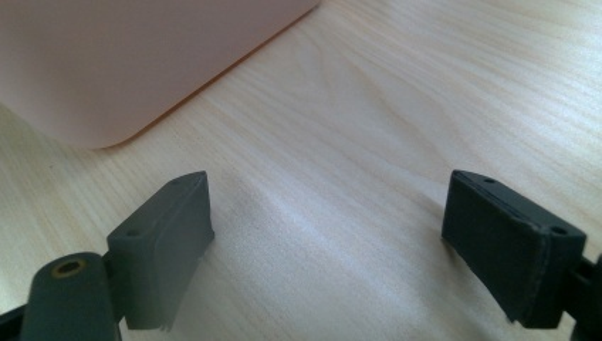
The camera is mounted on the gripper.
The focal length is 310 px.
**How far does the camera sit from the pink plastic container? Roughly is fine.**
4in

